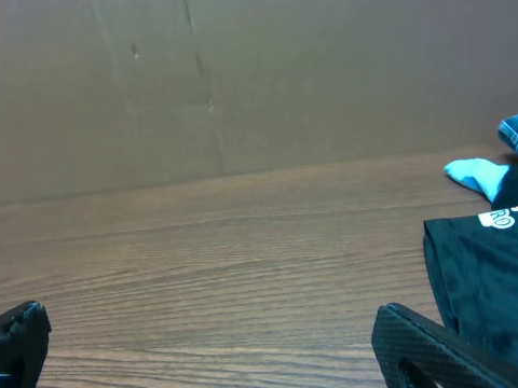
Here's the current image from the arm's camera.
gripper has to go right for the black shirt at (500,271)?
Yes
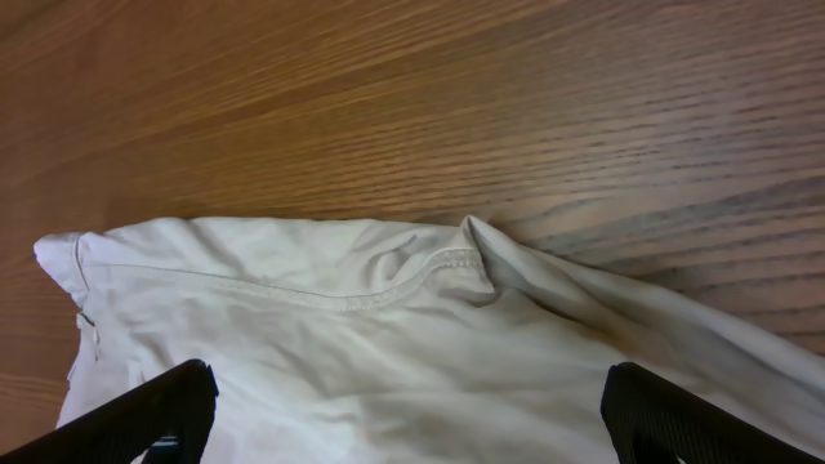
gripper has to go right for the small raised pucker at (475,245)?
Yes
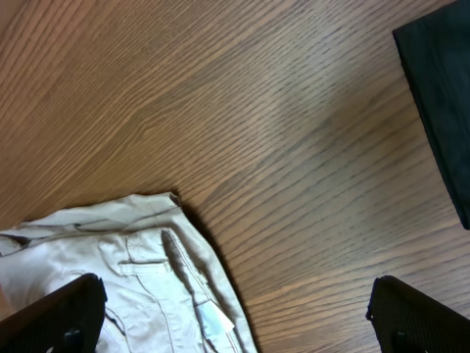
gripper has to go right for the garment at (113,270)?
No
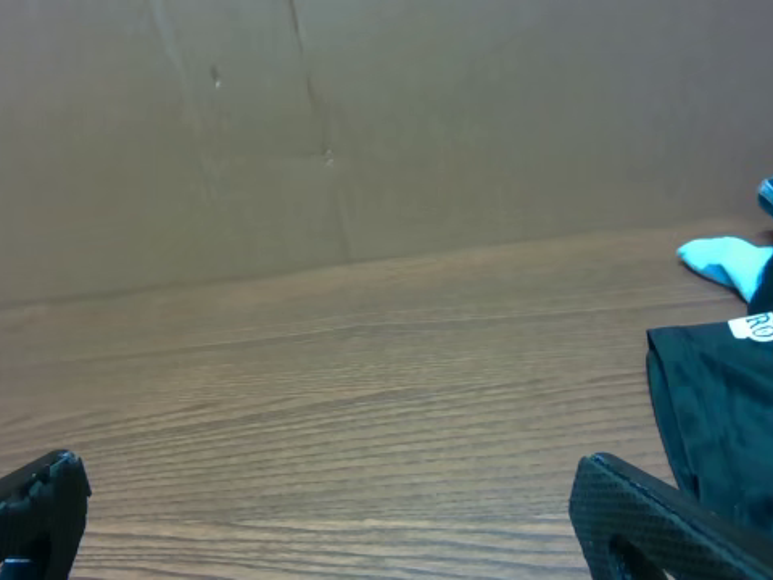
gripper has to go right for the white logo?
Yes
